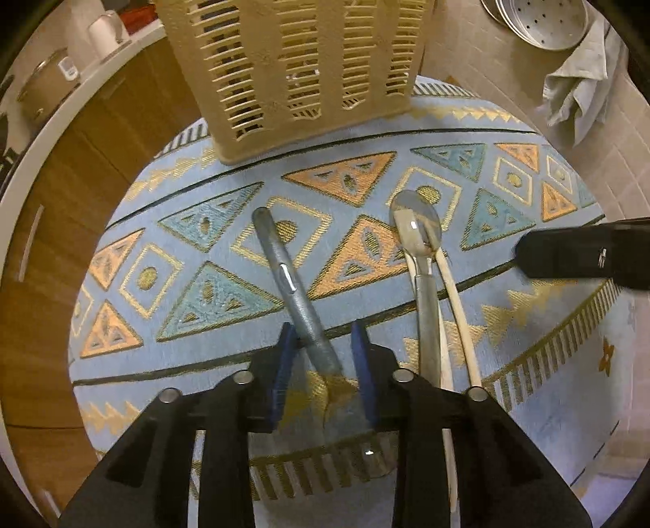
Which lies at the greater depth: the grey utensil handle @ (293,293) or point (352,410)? Ranking the grey utensil handle @ (293,293) and point (352,410) by depth, the farther comes out as the grey utensil handle @ (293,293).
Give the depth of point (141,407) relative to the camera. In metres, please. From where the picture was taken, point (141,407) is about 0.113 metres away.
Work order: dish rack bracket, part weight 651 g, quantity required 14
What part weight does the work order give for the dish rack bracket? 651 g
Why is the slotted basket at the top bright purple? It isn't purple; it's beige
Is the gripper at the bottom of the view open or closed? Open
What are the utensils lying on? A patterned blue cloth
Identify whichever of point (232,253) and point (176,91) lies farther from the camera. Comparing point (232,253) with point (176,91), the object at greater depth is point (176,91).
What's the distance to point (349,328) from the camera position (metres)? The distance between the lens and point (349,328) is 0.130 metres.
